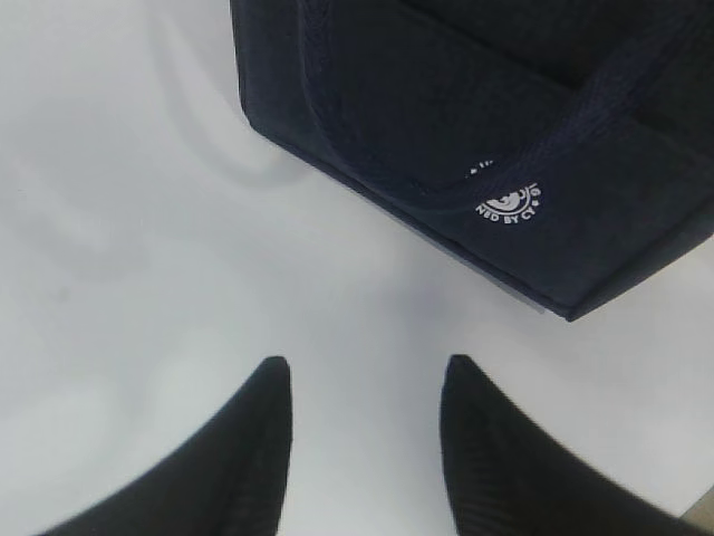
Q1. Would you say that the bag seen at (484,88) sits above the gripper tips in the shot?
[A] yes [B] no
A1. [A]

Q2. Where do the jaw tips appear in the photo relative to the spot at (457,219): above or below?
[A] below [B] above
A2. [A]

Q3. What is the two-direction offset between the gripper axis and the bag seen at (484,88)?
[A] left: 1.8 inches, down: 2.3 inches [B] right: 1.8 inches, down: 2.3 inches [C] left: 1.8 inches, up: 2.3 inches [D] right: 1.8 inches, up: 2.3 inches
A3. [D]

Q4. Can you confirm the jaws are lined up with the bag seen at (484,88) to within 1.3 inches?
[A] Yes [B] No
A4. [B]

